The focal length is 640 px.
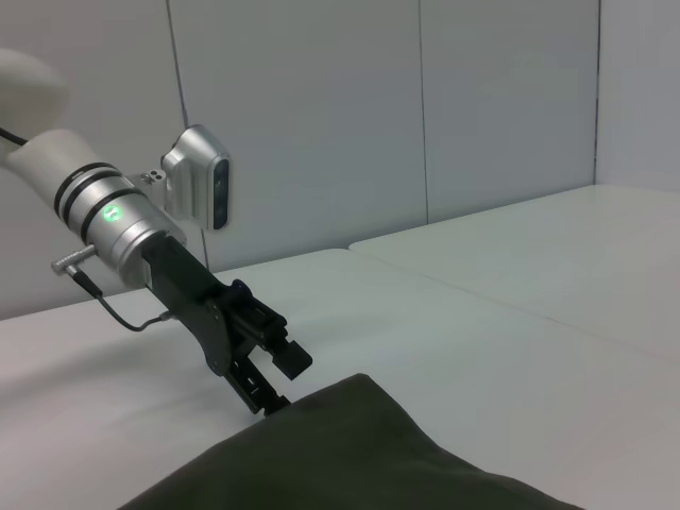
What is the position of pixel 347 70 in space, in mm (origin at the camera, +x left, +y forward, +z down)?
(-3, 964, -278)

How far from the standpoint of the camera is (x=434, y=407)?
0.495 metres

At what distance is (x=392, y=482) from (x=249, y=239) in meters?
0.604

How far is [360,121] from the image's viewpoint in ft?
3.259

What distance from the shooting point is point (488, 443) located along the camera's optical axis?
1.449 feet

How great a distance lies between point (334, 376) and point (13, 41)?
543 millimetres

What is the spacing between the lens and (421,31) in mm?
1012

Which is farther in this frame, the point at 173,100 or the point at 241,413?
the point at 173,100

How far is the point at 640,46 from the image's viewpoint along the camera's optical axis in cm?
113.4

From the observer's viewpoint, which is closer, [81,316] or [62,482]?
[62,482]

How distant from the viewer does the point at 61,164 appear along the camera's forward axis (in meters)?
0.505

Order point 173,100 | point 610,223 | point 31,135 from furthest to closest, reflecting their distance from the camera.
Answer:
point 610,223, point 173,100, point 31,135

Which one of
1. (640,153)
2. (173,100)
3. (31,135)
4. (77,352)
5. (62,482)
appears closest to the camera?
(62,482)

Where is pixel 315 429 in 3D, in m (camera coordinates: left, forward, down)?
(0.021, 0.425, 0.114)

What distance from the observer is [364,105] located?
3.253 ft

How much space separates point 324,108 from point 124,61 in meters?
0.287

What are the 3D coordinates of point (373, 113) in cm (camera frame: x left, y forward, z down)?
(-4.2, 100.2, -22.4)

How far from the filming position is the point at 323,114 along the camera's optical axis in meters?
0.959

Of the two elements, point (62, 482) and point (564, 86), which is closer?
point (62, 482)

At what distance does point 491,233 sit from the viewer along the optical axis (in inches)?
39.42

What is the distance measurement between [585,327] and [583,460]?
0.745 feet

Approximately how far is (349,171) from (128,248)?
559mm

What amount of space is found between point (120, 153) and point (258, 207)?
20.4 cm
